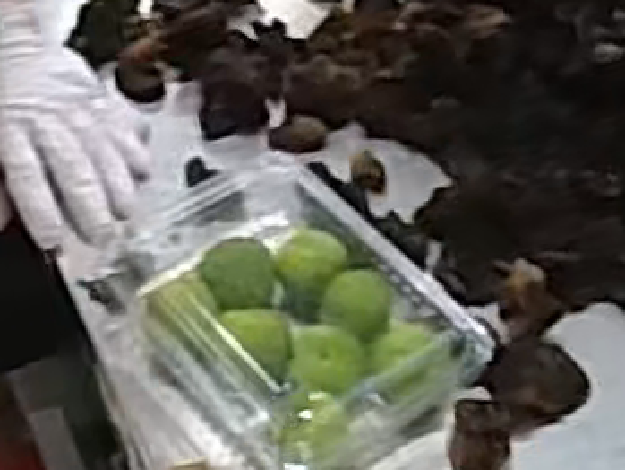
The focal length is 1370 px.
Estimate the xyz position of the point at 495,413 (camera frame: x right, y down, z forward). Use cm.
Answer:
(8.9, 8.7, 66.4)

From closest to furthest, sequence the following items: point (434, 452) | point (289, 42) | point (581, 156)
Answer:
point (434, 452) → point (581, 156) → point (289, 42)

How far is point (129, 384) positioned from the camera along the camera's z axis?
69.0cm

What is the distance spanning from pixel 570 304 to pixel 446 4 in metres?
0.239

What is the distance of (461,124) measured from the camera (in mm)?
795

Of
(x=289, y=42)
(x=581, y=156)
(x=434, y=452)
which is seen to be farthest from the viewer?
(x=289, y=42)

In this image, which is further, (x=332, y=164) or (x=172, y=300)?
(x=332, y=164)

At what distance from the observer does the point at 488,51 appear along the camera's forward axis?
80.0 cm

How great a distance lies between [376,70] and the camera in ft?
2.680

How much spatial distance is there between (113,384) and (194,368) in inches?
1.98

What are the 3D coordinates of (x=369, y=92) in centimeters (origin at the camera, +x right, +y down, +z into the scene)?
(3.4, -8.5, 81.4)

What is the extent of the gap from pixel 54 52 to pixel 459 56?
24.1 cm

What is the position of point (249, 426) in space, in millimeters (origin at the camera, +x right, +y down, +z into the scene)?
(-30, 92, 658)

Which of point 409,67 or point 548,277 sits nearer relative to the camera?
point 548,277

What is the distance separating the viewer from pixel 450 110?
0.798m

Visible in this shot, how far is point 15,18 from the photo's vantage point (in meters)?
0.829

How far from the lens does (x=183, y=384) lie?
672mm

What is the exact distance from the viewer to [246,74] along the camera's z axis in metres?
0.816

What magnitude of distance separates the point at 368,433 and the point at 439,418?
0.137 feet

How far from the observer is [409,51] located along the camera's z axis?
0.816 metres

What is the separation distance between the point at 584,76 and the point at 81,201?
0.951 feet

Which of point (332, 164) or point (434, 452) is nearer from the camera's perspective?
point (434, 452)

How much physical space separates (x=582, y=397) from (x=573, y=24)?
0.216m
